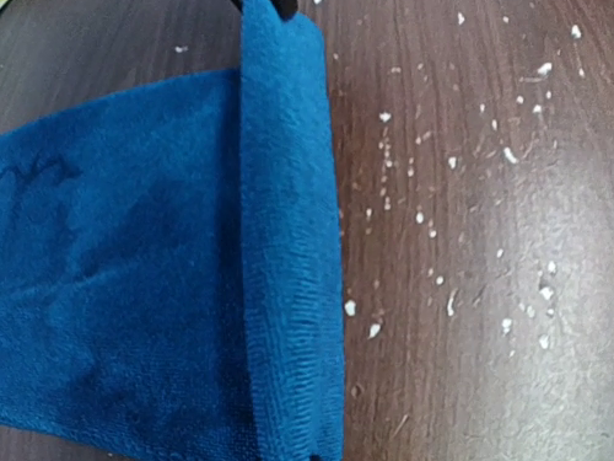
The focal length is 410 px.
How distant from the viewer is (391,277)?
0.124 metres

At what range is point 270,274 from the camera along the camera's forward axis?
0.093 meters

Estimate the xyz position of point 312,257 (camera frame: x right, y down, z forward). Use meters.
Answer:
(0.001, 0.007, 0.104)

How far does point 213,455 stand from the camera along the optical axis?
10.6 centimetres

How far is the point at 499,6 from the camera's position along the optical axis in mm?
153

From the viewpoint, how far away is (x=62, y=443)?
0.124 metres

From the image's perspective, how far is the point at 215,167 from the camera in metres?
0.138

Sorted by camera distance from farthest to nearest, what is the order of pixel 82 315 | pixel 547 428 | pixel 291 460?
pixel 82 315 > pixel 547 428 > pixel 291 460

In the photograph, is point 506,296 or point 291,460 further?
point 506,296

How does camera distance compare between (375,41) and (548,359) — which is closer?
(548,359)

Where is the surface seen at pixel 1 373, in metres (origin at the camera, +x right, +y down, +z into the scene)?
(-0.123, 0.056, 0.128)

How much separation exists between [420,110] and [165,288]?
10.8cm

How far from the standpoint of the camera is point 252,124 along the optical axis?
10.9 cm

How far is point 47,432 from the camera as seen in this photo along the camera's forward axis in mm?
120

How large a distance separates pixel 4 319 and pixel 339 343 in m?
0.136

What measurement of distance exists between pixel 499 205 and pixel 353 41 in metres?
0.088

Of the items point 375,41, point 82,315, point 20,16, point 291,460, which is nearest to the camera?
point 291,460

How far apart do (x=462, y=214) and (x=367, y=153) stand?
0.125 feet

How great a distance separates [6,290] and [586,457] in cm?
22.2

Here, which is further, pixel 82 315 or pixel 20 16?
pixel 20 16

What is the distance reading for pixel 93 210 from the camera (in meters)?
0.144

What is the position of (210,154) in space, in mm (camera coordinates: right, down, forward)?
(-33, -27, 140)

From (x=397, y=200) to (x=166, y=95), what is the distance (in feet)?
0.327
